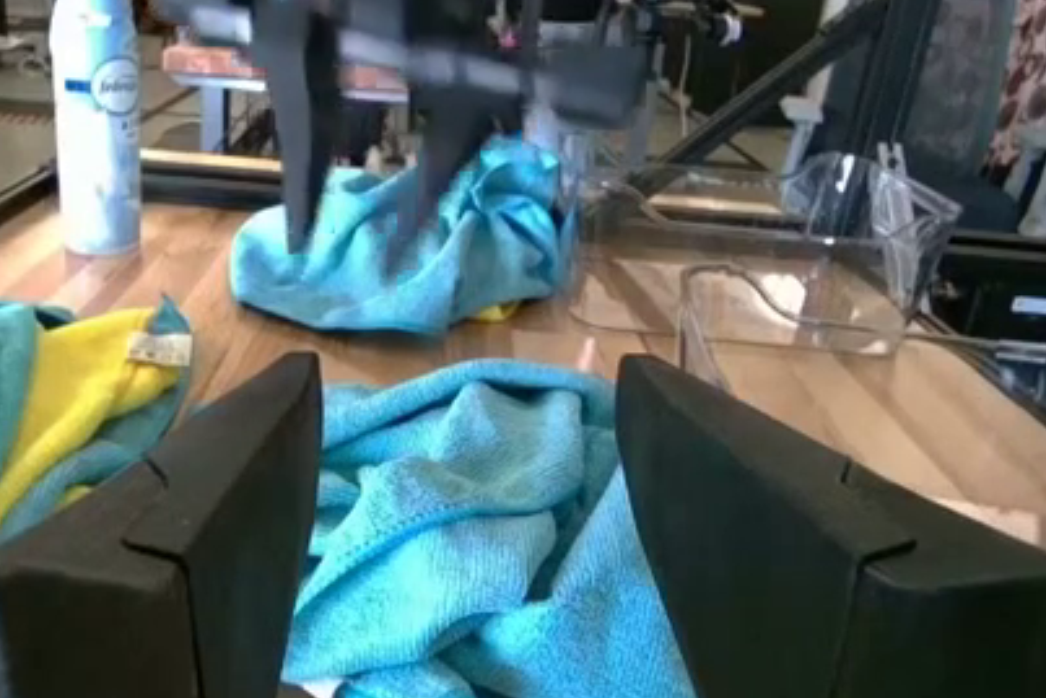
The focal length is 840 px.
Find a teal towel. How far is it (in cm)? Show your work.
Location: (486, 260)
Endpoints: (233, 284), (556, 219)
Span in the image = √((556 − 233)² + (284 − 219)²) = 329 px
True span ≈ 25.2 cm
Distance from the camera = focal length × true span / span in the image = 840 × 25.2 / 329 = 64.3 cm
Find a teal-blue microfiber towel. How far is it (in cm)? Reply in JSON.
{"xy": [481, 605], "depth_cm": 25.5}
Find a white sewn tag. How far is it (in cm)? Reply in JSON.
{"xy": [157, 349], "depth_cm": 43.2}
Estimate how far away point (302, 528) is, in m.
0.093
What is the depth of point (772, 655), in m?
0.071
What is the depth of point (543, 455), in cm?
33.4
